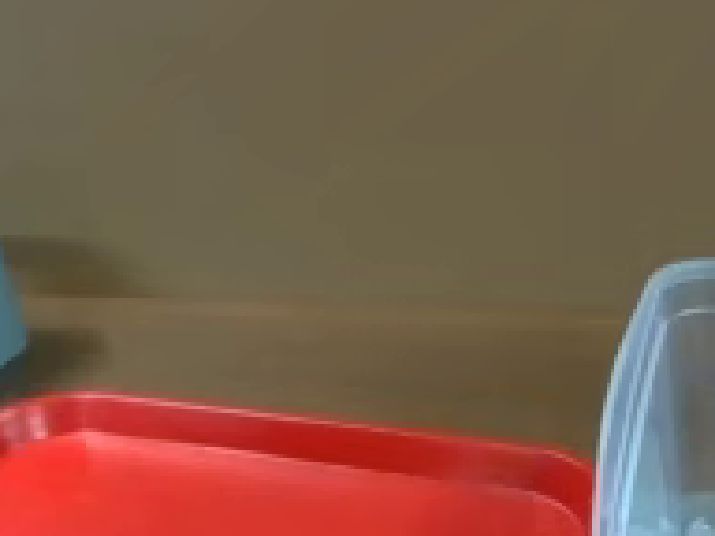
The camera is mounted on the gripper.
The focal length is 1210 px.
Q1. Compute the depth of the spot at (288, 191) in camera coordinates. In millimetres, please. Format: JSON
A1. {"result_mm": 652}

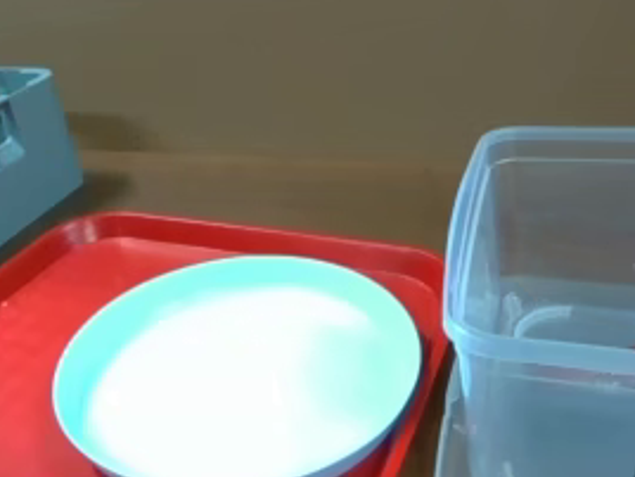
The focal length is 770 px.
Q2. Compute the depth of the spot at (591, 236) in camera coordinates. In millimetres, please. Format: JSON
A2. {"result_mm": 412}

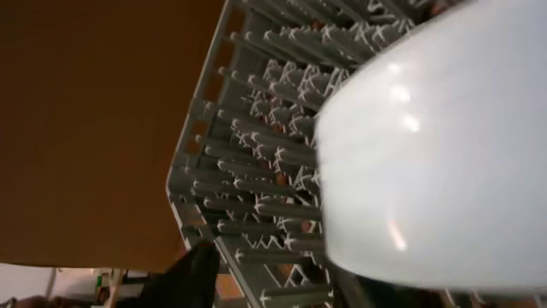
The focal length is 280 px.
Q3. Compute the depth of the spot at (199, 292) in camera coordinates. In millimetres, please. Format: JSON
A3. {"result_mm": 78}

